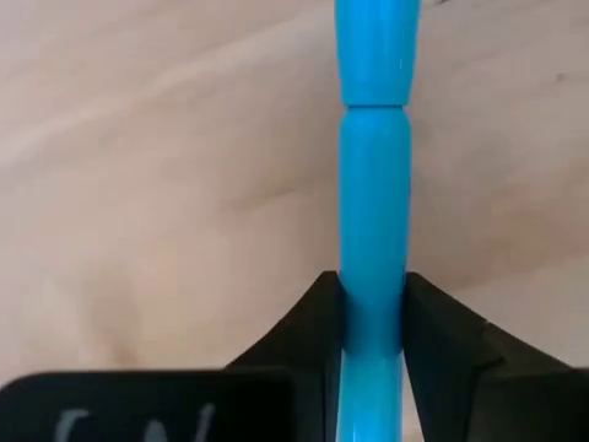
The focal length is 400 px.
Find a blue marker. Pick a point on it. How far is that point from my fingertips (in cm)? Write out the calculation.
Where the fingertips would meet: at (374, 294), depth ≈ 11.0 cm
Blue marker: at (376, 22), depth ≈ 8.1 cm
Ahead = object depth - fingertip depth = 8.1 - 11.0 = -2.9 cm
Right of the fingertips ≈ -0.2 cm
Down from the fingertips ≈ -6.1 cm
Distance = √(ahead² + right² + down²) = √((-2.9)² + (-0.2)² + (-6.1)²) = 6.8 cm
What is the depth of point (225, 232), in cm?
13.5
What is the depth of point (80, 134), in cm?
13.2
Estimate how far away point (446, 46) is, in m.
0.117
